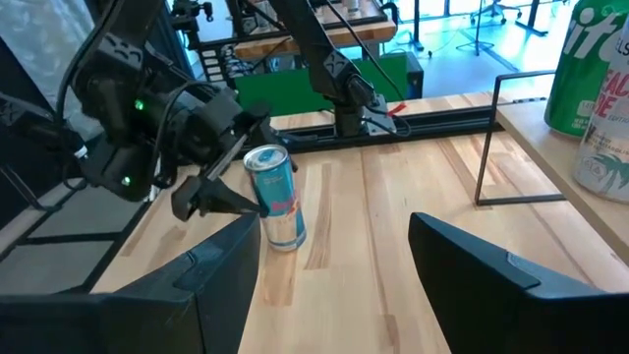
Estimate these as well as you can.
Putting the green can at (600, 15) into the spot the blue-tabbed can at (267, 161) currently occupies means moving it which way in the image, right or left?
1) left 2) right
1

If the green can at (600, 15) had been mistakenly moved to exactly where the blue-tabbed can at (267, 161) is, which way would it need to go back in the image, right or left?
1) left 2) right
2

